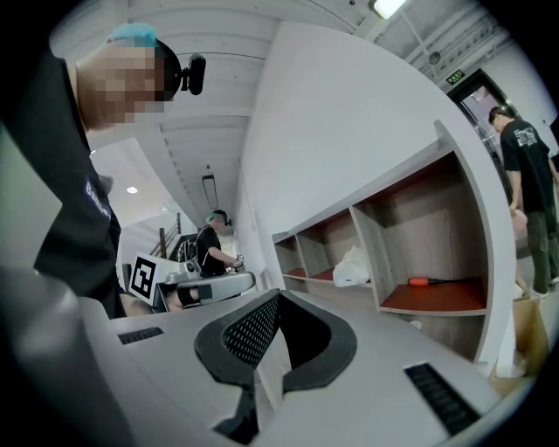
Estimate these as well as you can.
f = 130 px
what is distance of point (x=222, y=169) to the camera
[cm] 228.2 cm
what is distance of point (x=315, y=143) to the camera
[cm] 56.4 cm
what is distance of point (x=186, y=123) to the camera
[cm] 121.4 cm
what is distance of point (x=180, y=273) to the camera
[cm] 16.4 cm
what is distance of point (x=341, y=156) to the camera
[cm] 45.3 cm
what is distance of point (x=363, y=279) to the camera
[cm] 28.9 cm
